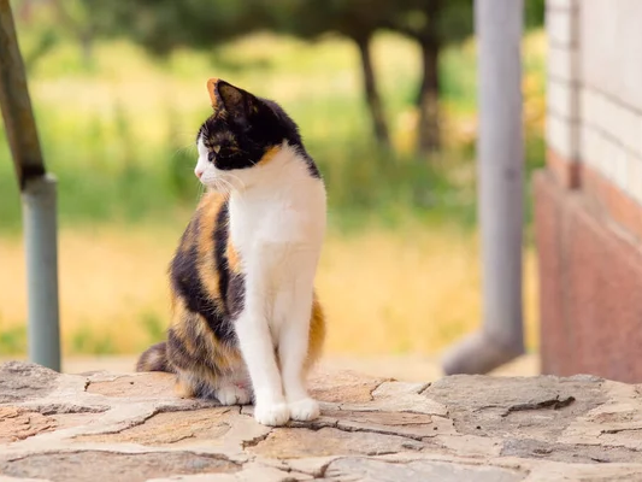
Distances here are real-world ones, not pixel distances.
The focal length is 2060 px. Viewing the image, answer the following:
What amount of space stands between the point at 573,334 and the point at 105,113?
7697 millimetres

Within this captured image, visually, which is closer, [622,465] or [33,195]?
[622,465]

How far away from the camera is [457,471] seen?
449cm

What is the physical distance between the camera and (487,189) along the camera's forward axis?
10236mm

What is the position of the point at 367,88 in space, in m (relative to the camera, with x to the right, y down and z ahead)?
(0.37, -1.19, 16.09)

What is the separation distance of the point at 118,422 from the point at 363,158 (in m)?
10.9

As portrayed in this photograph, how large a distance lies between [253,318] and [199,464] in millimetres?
529

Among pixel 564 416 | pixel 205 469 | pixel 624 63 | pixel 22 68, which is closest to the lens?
pixel 205 469

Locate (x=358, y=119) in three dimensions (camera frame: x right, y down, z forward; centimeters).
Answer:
(29, -95, 1616)

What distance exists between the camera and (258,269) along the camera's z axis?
194 inches

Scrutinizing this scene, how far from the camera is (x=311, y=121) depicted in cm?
1593

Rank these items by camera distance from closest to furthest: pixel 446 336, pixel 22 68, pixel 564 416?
pixel 564 416 → pixel 22 68 → pixel 446 336

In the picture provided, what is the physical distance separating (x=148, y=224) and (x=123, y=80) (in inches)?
48.6

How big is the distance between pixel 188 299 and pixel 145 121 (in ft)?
36.1

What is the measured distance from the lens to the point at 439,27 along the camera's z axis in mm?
15292

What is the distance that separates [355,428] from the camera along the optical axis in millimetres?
5010

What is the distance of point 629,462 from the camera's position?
468cm

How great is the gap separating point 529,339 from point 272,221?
999cm

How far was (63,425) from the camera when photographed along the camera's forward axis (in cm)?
511

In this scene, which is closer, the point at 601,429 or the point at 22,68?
the point at 601,429

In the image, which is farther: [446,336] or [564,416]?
[446,336]

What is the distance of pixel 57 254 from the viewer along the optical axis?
7.26 metres

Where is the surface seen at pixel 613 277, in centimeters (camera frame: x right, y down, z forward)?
(110, 14, 774)
